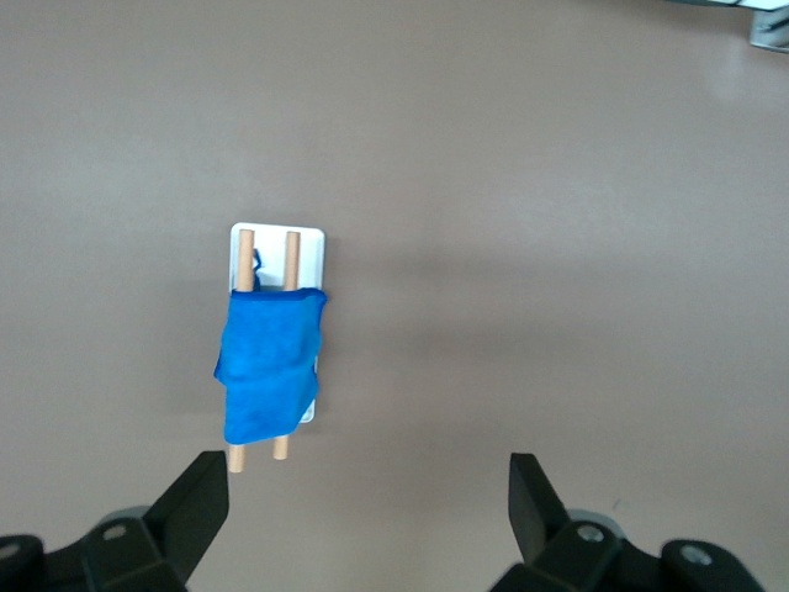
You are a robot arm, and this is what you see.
- left or right from the gripper to the towel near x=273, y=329: left
- end effector advance needed to reach the towel: 302 millimetres
